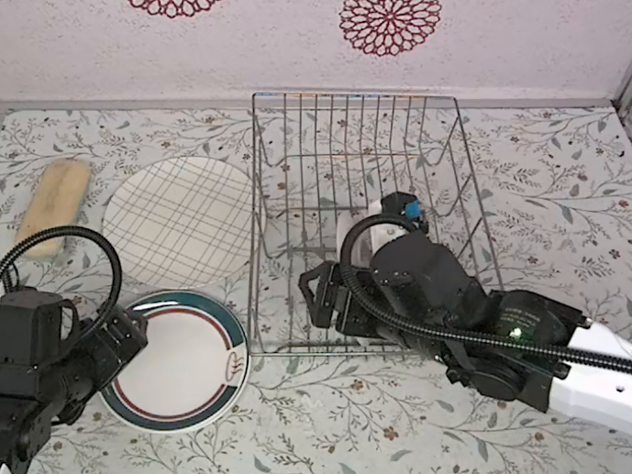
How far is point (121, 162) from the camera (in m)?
1.158
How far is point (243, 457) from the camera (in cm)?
85.3
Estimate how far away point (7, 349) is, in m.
0.604
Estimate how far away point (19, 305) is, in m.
0.617
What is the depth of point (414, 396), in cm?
90.3
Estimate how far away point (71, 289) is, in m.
1.004
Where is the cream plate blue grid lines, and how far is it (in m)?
(175, 222), 1.073 m
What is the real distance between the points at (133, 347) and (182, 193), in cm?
40.9
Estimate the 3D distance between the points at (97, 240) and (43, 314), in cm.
8.6
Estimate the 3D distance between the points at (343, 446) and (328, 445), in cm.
1.9
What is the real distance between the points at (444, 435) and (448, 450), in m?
0.019
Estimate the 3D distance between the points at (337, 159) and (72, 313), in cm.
59.4
